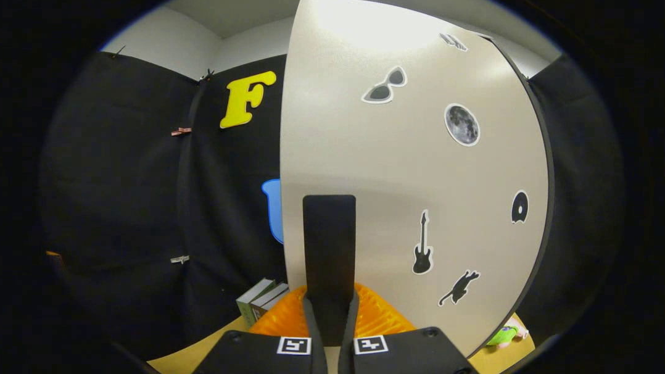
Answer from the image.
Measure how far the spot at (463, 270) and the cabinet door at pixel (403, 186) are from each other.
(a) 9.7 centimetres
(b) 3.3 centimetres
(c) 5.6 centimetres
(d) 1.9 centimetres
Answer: a
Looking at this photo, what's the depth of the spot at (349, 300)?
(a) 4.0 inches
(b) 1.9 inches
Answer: a
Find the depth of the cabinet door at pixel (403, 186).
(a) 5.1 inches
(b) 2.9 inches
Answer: a
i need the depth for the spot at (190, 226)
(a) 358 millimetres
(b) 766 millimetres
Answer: b
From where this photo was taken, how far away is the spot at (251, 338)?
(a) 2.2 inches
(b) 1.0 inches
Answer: a
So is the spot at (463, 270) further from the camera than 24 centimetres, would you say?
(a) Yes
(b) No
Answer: b
